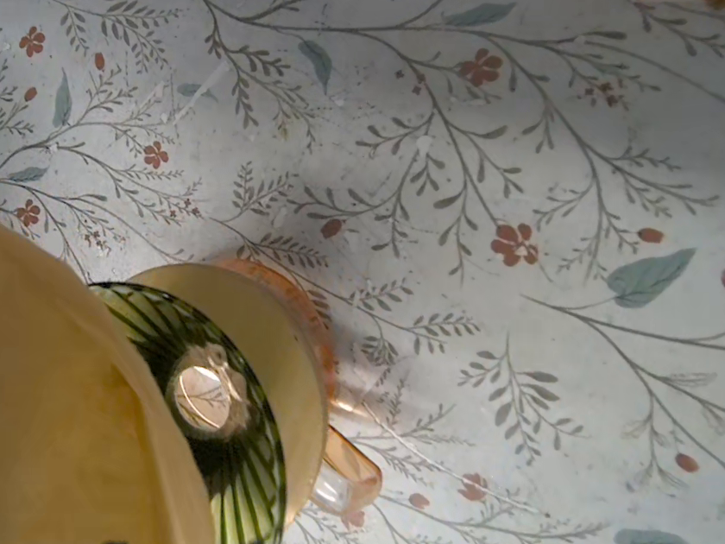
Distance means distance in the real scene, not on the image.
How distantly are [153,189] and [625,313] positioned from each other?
224 mm

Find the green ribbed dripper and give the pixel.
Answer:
[249, 484]

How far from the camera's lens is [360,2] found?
289 millimetres

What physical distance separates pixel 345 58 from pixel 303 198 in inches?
2.63

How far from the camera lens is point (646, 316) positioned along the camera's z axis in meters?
0.29

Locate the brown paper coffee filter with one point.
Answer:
[38, 422]

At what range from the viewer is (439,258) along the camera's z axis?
0.960ft

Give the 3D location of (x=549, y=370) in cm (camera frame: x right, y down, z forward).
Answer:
(7.5, 3.9, 29.2)

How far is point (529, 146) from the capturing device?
0.944 ft

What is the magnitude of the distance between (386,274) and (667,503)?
0.14m

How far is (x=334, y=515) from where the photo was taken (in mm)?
302

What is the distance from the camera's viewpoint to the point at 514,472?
0.968ft

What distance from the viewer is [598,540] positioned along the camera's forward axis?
0.966 feet

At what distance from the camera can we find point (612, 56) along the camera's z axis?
0.28 meters

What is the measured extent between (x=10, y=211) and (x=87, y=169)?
59 millimetres

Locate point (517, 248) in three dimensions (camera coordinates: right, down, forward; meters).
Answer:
(0.063, -0.011, 0.290)
